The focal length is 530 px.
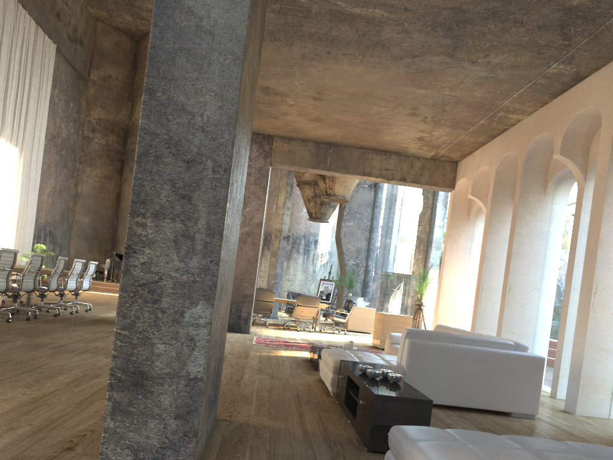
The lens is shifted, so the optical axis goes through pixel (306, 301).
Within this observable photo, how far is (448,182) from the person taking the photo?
408 inches

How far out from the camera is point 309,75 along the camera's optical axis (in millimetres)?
7117

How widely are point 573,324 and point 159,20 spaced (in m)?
6.07

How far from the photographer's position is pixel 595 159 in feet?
21.2

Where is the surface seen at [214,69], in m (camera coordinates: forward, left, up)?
(2.46, 0.43, 1.08)

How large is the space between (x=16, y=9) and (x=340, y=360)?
17362 millimetres

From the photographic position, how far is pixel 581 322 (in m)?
5.70

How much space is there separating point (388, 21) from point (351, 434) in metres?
4.30

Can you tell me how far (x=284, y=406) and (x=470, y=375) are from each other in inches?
74.6

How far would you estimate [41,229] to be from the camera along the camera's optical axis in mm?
20100

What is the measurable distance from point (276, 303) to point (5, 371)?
12207mm

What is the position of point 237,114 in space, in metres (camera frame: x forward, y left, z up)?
(2.48, 0.32, 0.88)

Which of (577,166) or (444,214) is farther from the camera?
(444,214)

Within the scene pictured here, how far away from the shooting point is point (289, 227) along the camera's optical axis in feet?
77.3

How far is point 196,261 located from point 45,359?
3.25m

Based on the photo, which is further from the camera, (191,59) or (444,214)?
(444,214)

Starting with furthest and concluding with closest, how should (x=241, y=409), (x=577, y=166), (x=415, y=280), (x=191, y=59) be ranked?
(x=415, y=280)
(x=577, y=166)
(x=241, y=409)
(x=191, y=59)

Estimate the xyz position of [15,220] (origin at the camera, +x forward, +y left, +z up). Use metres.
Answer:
(17.57, 9.70, 2.71)

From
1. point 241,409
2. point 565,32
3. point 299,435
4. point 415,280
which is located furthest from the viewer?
point 415,280

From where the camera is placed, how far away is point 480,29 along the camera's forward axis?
5417 mm

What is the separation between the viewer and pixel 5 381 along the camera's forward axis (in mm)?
3901

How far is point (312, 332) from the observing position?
1265cm

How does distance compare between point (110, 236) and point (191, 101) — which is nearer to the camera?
point (191, 101)
